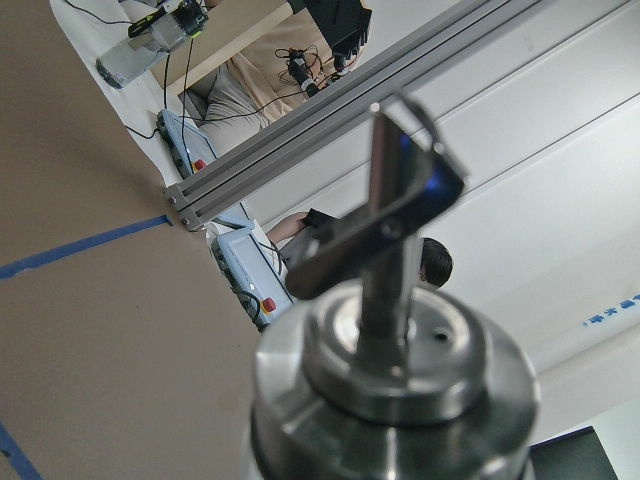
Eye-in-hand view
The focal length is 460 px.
Please tell me the depth of pixel (x=495, y=186) as seen from the camera.

about 249.3 centimeters

Pick the nearer of pixel (x=407, y=388) and pixel (x=288, y=165).

pixel (x=407, y=388)

Estimate depth: pixel (x=156, y=329).

about 44.9 centimeters

Of pixel (x=352, y=44) and pixel (x=94, y=343), which one is farther from the camera?

pixel (x=352, y=44)

Find the depth of pixel (x=517, y=408).

about 14.6 centimeters

